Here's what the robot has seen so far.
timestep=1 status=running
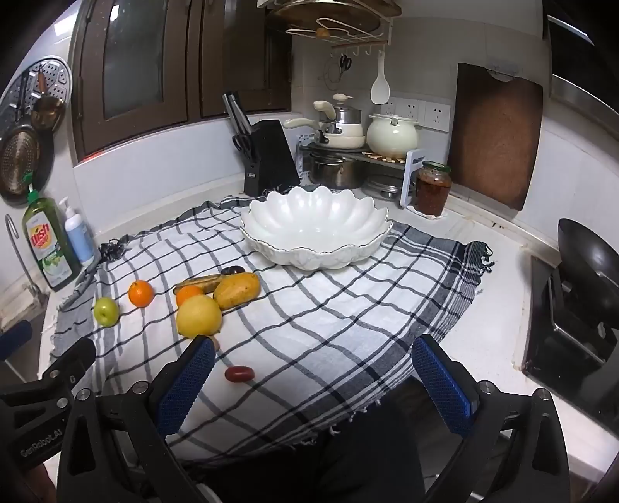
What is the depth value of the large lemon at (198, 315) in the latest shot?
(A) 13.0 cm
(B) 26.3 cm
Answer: B
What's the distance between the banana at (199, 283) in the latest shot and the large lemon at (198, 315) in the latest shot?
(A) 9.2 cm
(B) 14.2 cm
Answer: A
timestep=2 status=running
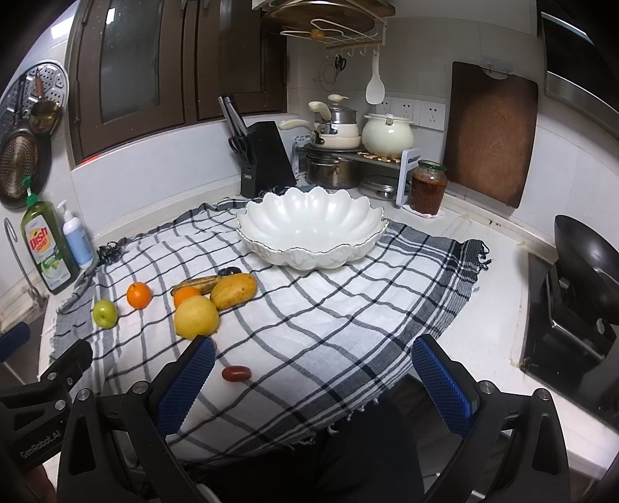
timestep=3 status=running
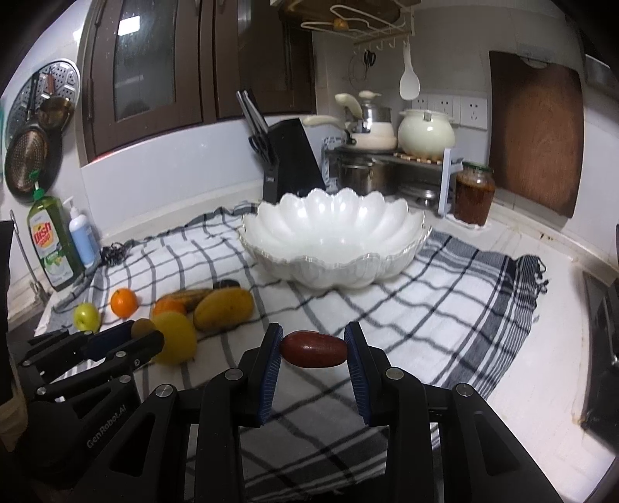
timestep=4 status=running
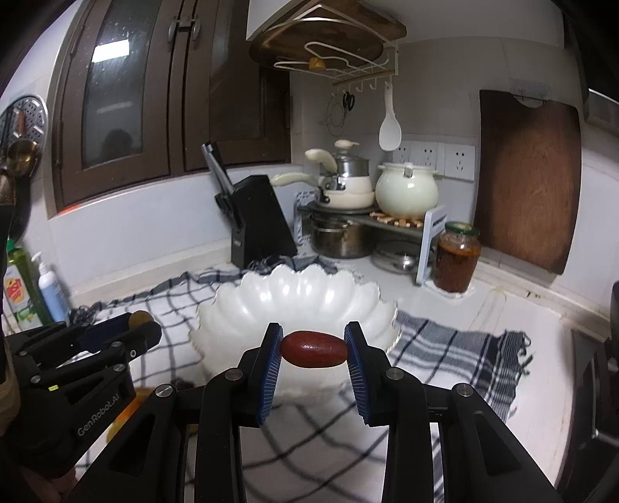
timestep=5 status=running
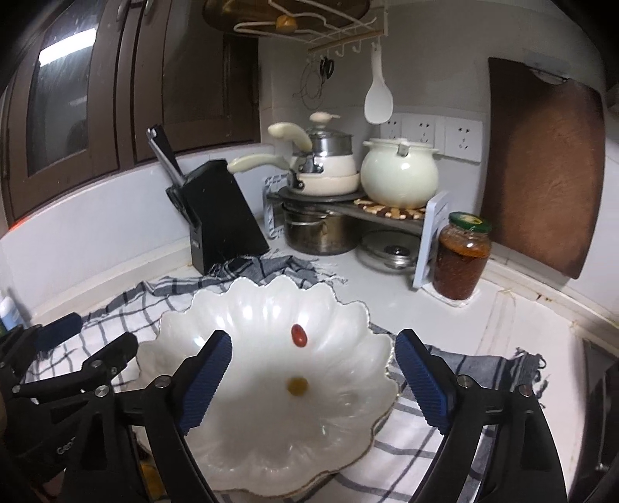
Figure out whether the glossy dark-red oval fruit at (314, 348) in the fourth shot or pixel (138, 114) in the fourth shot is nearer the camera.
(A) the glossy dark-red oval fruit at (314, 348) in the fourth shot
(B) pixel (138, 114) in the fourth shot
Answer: A
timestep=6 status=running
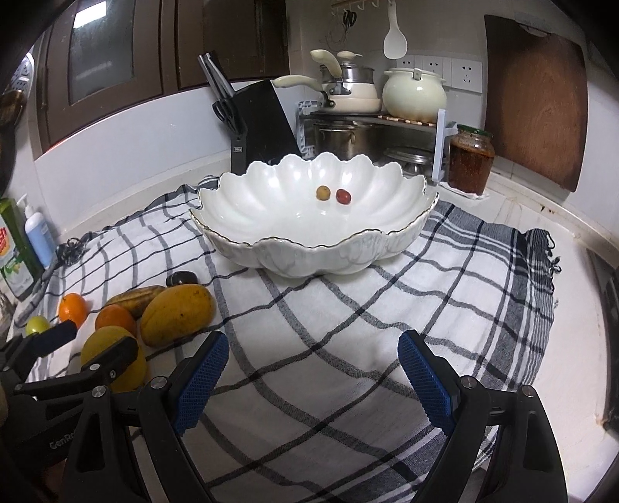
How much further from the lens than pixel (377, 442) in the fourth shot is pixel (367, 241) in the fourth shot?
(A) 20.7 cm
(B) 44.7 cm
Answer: B
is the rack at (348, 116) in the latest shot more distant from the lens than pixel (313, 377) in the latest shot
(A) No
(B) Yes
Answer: B
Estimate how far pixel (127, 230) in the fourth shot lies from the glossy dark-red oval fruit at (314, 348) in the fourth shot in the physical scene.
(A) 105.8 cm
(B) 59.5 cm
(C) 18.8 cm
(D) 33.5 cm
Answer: B
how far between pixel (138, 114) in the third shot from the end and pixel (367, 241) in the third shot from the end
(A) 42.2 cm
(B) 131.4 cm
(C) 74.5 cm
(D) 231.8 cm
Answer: C
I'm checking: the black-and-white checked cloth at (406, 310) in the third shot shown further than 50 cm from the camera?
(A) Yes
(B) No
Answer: B
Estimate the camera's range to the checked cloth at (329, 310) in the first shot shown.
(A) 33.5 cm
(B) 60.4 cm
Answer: A
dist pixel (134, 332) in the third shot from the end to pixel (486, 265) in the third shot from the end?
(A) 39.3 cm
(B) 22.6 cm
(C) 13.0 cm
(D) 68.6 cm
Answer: D
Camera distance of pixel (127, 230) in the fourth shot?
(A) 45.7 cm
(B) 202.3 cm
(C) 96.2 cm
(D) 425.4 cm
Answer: A
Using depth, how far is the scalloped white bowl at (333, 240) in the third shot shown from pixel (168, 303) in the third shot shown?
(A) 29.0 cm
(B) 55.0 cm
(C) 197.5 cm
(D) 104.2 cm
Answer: A
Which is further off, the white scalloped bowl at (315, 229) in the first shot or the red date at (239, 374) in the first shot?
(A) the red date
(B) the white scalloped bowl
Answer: B
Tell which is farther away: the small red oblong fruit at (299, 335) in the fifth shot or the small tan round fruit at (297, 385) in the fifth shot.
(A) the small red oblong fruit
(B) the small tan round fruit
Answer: A
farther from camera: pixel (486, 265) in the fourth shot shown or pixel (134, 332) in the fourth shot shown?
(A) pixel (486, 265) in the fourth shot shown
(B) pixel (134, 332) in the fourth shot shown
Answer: A
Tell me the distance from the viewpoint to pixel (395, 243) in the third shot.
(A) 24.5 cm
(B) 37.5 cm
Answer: B
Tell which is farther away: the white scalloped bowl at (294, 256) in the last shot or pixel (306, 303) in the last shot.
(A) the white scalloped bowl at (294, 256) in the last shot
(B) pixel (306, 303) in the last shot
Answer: B
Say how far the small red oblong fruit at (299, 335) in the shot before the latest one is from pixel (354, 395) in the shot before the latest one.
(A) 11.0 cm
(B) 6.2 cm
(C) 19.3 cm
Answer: A
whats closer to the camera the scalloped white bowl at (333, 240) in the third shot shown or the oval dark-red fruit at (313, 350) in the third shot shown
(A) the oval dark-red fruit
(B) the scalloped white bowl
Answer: A
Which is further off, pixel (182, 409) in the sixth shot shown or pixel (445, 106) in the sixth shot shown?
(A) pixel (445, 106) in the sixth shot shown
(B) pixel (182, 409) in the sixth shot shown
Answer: A
